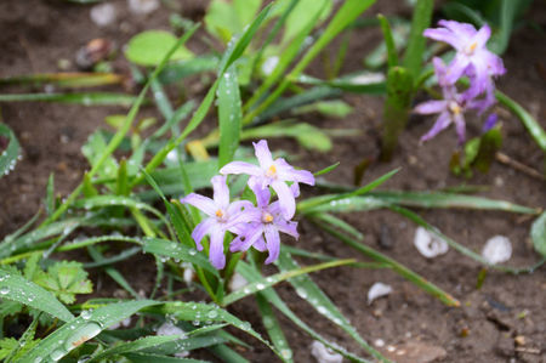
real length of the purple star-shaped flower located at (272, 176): 0.029 m.
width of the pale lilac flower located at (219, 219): 0.032 m.
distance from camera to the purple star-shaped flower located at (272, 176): 0.320 m.
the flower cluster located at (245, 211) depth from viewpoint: 0.323 m.
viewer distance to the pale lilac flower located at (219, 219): 0.329 m.
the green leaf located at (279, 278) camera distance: 0.372 m.
